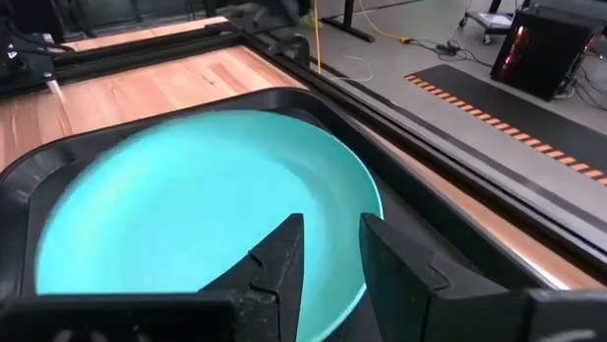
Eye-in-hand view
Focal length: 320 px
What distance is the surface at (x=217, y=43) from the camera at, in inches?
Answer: 23.1 inches
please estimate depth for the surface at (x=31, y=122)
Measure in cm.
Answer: 39.9 centimeters
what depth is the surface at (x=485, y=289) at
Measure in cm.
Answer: 5.9 centimeters
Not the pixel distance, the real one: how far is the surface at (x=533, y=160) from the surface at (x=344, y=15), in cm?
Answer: 227.1 centimeters
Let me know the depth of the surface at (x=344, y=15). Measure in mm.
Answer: 3212 millimeters
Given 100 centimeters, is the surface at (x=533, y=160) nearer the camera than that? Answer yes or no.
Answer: no
